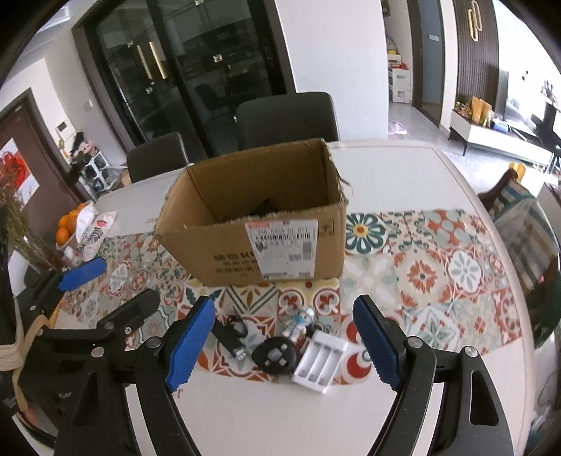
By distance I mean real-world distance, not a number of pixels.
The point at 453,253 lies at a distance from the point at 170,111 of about 76.7 inches.
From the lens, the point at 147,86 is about 44.9 inches away.
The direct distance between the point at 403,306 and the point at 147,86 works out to 80.6 inches.
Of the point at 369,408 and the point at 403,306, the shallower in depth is the point at 369,408.
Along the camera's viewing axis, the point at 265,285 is 13.4 inches out.
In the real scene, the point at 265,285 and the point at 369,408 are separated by 9.6 inches, point to point.
